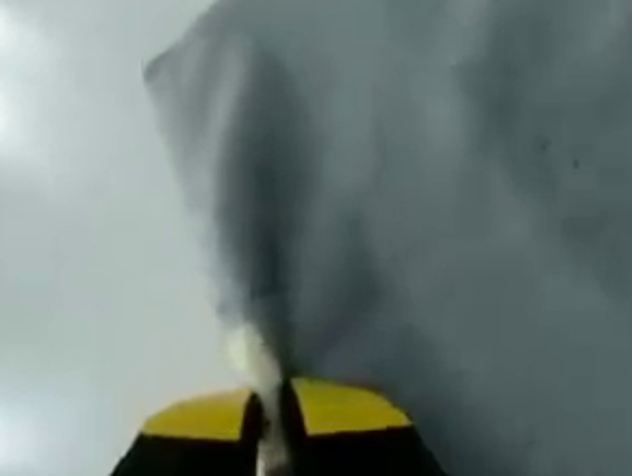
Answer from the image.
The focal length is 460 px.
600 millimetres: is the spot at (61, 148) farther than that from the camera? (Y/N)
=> N
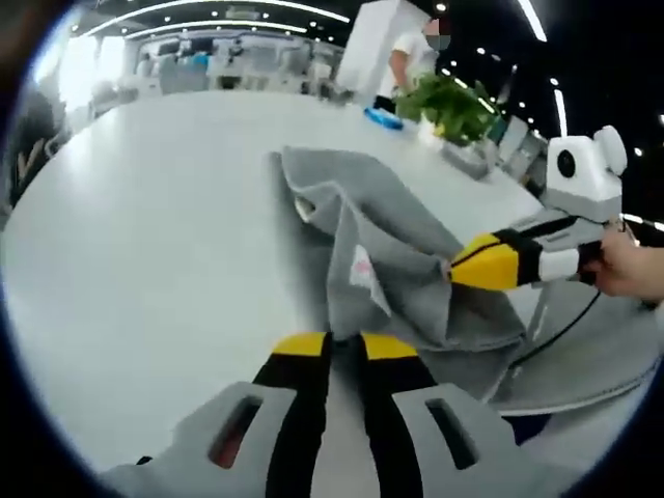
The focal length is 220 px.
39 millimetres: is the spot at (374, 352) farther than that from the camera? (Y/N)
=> Y
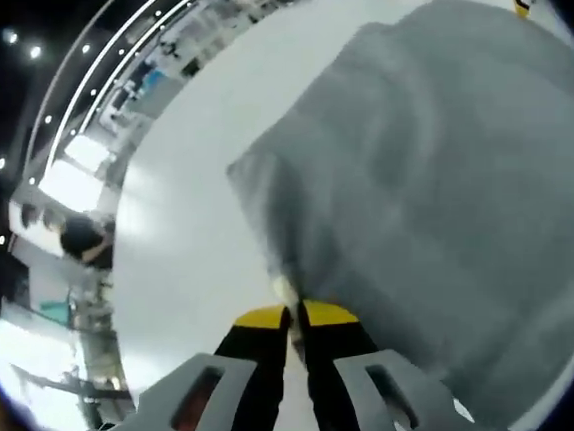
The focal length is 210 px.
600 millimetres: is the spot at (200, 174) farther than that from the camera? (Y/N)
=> N
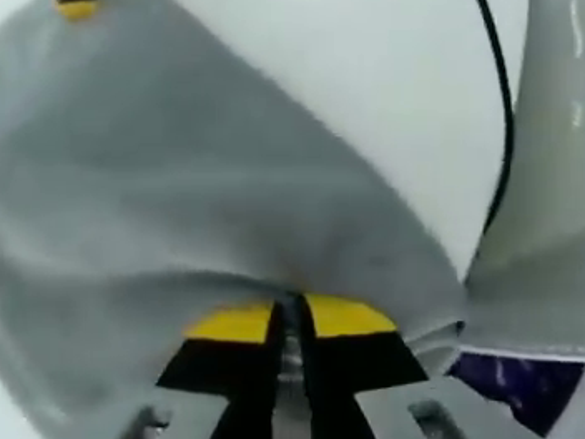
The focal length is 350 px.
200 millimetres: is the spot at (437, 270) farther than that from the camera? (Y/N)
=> N
